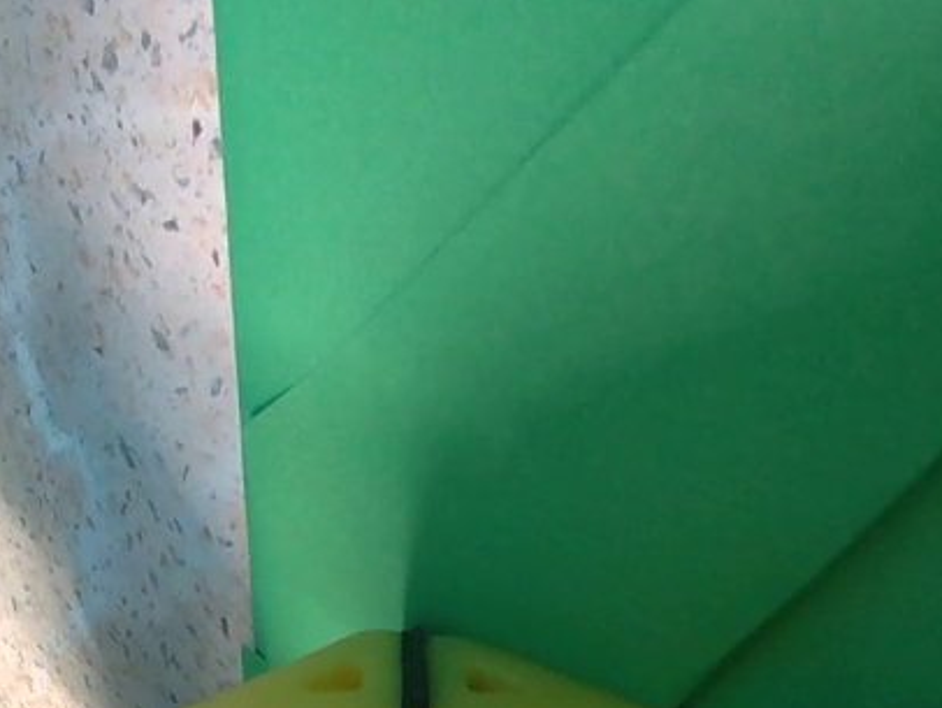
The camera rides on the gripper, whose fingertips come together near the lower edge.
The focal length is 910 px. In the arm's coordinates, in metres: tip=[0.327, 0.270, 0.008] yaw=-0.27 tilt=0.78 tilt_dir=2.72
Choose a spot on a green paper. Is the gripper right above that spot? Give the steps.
Green paper: pixel (583, 384)
Going straight down, the gripper lands at: (433, 667)
Gap right in the image ≈ 0.018 m
Gap up in the image ≈ 0.037 m
Image right, in the arm's axes = (cos(yaw), sin(yaw)) = (cos(-0.27), sin(-0.27)) = (0.964, -0.267)
Image up, in the arm's axes = (-sin(yaw), cos(yaw)) = (0.267, 0.964)
Move = gap right × image right + gap up × image up = 0.018 × (0.964, -0.267) + 0.037 × (0.267, 0.964) = (0.027, 0.031) m
Goal = tip + move = (0.327, 0.270) + (0.027, 0.031) = (0.354, 0.301) m
Distance to move = √(0.027² + 0.031²) = 0.041 m
Lined up (within 0.02 m)? 0.041 ≥ 0.02, so no
